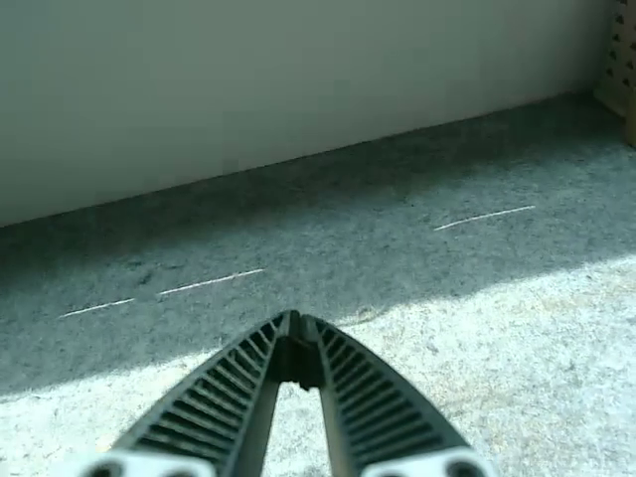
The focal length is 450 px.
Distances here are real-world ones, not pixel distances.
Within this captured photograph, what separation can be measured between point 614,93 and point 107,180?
1.644ft

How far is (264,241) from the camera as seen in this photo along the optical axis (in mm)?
380

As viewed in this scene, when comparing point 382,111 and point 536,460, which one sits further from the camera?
point 382,111

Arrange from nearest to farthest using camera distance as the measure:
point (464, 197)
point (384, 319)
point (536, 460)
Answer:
point (536, 460) < point (384, 319) < point (464, 197)

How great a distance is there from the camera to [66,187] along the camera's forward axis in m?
0.46

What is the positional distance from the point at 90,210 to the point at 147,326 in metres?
0.21

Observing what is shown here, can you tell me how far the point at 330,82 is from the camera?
0.42 meters

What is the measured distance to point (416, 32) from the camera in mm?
404

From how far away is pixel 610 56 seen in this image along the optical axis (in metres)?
0.42

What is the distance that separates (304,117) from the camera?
17.43 inches

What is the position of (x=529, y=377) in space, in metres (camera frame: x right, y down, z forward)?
(0.110, 0.076, 0.248)

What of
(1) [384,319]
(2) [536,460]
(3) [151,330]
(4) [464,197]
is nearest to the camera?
(2) [536,460]

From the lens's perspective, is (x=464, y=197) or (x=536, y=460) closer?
(x=536, y=460)

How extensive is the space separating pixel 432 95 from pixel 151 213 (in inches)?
11.92

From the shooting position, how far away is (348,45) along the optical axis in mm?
403

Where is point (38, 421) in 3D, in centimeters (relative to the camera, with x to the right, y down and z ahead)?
(-18.8, 11.8, 28.9)

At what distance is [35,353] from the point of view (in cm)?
33.5

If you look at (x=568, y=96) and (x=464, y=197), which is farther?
(x=568, y=96)

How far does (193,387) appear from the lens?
9.3 centimetres

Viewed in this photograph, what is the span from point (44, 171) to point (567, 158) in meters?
0.49

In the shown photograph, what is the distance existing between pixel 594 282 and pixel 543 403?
0.10 m

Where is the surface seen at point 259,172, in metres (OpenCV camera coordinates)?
(-0.072, -0.069, 0.467)

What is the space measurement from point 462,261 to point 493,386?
9.7 cm
